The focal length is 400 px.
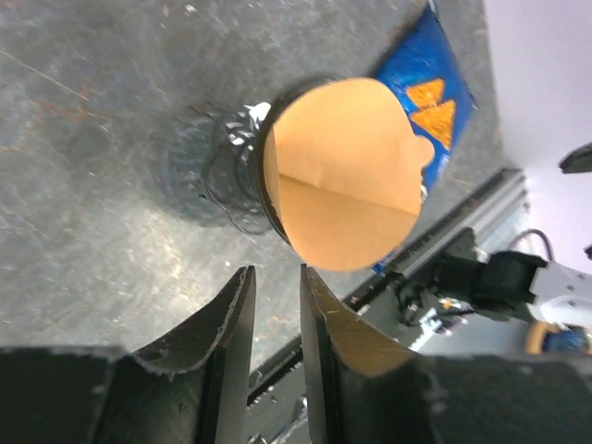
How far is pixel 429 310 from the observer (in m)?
0.606

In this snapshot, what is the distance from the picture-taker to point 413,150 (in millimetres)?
243

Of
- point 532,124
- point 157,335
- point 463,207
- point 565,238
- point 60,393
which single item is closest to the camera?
point 60,393

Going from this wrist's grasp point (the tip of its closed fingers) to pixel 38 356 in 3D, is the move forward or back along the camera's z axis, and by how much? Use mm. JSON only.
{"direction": "back", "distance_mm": 117}

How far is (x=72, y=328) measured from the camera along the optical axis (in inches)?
12.28

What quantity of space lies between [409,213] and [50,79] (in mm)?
272

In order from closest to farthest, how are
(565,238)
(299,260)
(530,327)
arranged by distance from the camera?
1. (299,260)
2. (565,238)
3. (530,327)

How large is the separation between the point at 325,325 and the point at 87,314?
11.57 inches

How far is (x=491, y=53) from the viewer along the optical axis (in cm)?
67.2

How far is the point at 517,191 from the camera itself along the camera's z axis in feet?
2.501

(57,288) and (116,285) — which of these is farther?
(116,285)

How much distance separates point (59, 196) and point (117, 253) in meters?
0.064

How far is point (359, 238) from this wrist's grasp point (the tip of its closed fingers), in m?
0.098

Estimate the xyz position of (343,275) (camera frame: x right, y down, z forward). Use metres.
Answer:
(0.059, 0.066, 0.501)

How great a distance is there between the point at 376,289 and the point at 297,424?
199 millimetres

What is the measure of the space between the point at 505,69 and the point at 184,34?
590mm

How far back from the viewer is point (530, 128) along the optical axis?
71.9 centimetres

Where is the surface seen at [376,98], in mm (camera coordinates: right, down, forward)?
(44, -69, 225)

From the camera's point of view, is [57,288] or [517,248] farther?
[517,248]

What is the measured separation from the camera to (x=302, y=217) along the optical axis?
22.5 centimetres

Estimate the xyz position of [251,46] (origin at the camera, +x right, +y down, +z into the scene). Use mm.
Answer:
(-44, -171, 386)

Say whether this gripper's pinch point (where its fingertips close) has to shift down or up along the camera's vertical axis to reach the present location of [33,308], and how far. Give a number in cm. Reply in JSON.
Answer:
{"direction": "down", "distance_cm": 4.7}

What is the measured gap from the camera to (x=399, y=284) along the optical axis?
1.848 ft

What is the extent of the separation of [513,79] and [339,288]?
501 millimetres

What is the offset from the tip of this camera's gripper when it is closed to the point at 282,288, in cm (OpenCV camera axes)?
(-0.8, 5.4, 29.2)

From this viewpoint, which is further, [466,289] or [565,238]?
[565,238]

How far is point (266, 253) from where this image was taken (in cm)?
42.3
